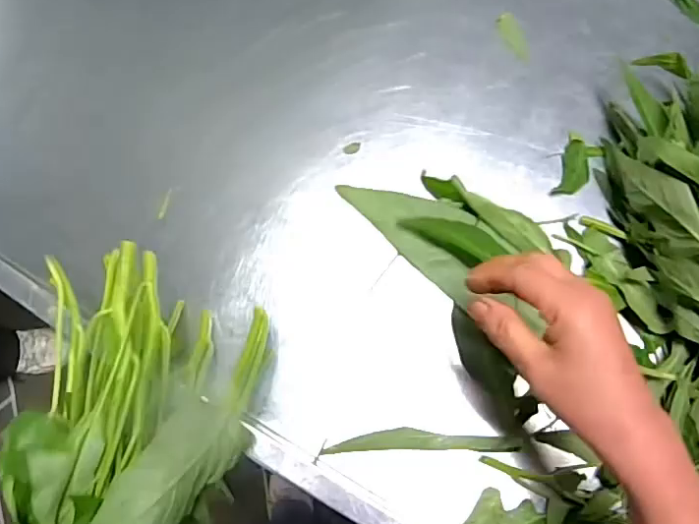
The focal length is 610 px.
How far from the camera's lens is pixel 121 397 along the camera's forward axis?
0.345 meters

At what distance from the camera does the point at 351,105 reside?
1.691 ft

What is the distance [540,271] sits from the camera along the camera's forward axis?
0.326 metres

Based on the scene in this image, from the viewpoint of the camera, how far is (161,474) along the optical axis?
1.125 ft

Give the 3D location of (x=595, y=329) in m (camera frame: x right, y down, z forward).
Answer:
(0.130, 0.031, 0.297)

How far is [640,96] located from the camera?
18.50 inches

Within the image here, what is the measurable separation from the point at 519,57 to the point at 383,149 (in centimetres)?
16.8

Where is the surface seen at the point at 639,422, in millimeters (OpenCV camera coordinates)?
(157, 78, 287)

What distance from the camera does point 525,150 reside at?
50.2 cm

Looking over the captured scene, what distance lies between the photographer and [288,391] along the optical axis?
464 millimetres

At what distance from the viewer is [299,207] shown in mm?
491

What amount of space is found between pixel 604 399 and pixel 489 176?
0.245 meters

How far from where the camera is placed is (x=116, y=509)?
326 millimetres

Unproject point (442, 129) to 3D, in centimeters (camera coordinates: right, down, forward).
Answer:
(8.1, -11.2, 50.6)
